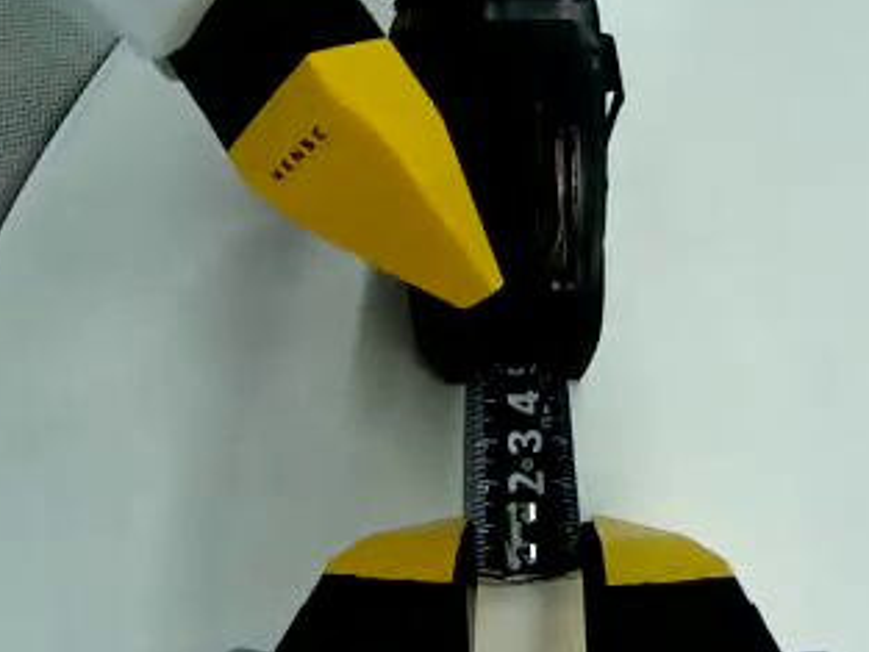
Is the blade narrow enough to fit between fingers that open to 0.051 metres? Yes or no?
yes

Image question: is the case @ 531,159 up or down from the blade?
up

